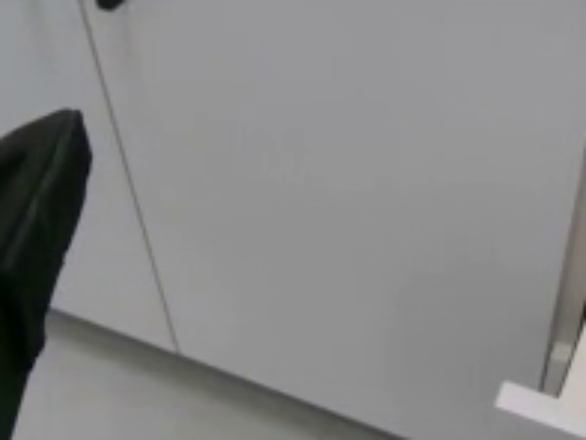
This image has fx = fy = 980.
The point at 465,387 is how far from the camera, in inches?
32.8

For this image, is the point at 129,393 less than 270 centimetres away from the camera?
yes

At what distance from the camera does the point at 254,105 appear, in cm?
71.1

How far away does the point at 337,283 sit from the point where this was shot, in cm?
81.3

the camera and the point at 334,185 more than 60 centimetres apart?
yes

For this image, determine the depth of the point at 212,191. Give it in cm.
80.2

